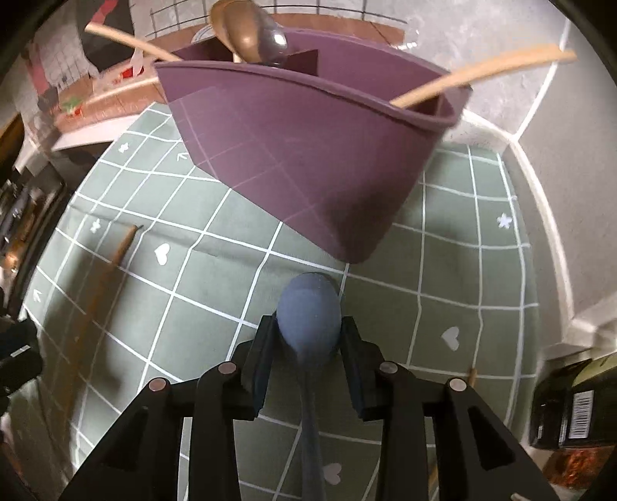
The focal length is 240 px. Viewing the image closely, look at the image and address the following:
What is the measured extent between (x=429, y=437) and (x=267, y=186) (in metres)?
0.181

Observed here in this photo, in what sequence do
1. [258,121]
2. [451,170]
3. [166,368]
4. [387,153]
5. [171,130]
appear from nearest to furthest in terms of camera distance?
[387,153] < [258,121] < [166,368] < [451,170] < [171,130]

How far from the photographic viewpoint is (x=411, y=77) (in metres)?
0.089

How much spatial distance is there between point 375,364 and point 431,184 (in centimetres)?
16.1

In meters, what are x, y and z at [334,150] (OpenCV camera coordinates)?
(0.010, -0.041, 0.080)

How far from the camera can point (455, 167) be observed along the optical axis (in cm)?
17.7

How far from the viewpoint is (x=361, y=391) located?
7.0 cm

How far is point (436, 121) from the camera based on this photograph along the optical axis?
0.052m

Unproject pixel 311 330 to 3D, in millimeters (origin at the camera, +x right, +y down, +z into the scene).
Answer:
(2, 31, 105)

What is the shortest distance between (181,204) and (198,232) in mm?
36

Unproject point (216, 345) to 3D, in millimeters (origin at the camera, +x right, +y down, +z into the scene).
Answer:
(-51, 47, 122)

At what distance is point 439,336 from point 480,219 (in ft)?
0.337

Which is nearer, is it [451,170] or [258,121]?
[258,121]

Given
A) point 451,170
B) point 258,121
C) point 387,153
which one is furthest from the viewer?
point 451,170

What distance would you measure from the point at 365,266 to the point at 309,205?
5.4 centimetres

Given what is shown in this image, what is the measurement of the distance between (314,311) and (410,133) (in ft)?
0.276

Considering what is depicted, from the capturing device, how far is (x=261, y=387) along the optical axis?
7.6cm

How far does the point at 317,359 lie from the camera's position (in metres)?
0.103

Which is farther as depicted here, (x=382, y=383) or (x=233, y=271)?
(x=233, y=271)

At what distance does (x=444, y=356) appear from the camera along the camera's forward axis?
0.119 m

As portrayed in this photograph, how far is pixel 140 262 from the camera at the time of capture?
0.462 feet

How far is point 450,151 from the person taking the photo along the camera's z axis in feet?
0.601
